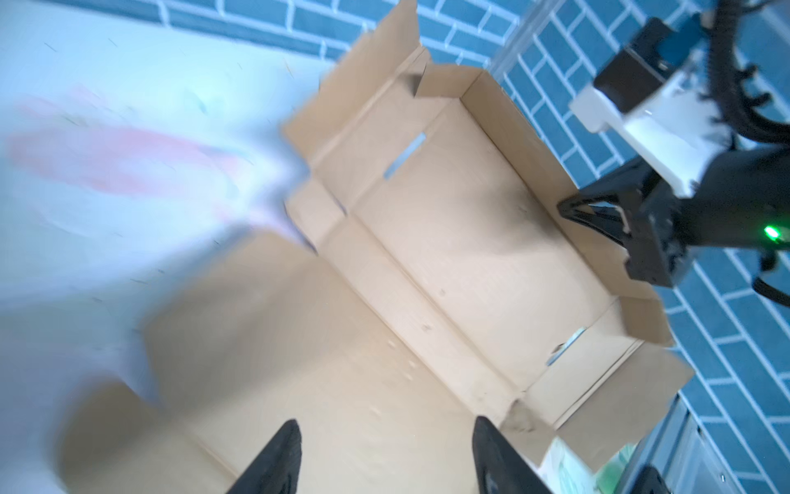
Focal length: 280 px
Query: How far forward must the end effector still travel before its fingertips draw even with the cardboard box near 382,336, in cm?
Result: Roughly 16.7 centimeters
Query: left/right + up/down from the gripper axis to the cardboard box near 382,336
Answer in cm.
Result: Right: 0.2 centimeters, down: 10.0 centimeters
